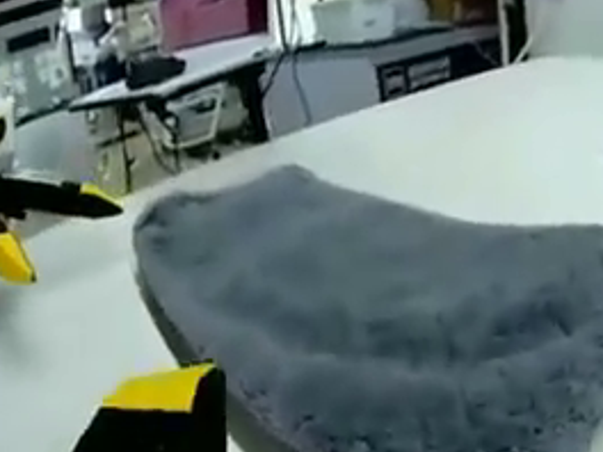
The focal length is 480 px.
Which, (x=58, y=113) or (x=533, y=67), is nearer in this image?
(x=533, y=67)

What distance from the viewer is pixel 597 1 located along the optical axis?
203.5 centimetres

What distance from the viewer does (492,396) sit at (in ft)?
0.453

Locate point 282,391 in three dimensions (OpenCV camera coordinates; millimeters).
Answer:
(-11, 62, 177)

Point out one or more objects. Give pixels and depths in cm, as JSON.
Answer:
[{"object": "towel", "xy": [412, 334], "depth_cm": 20.1}]

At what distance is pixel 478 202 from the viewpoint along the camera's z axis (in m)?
0.376

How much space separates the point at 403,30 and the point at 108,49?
9.678ft

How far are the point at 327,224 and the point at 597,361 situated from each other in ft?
0.675

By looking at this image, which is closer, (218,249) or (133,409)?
(133,409)

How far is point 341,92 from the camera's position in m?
2.430

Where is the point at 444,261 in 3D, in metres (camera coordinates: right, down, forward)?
(0.073, 0.019, 0.244)

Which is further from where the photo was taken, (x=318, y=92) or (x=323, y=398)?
(x=318, y=92)

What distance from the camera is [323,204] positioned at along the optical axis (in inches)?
13.87

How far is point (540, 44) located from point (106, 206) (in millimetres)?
2698

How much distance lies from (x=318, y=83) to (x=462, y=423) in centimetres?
254.9

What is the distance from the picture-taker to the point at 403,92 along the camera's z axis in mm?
2327

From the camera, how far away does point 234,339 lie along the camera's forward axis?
22.4cm

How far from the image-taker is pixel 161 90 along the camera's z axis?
0.631 metres
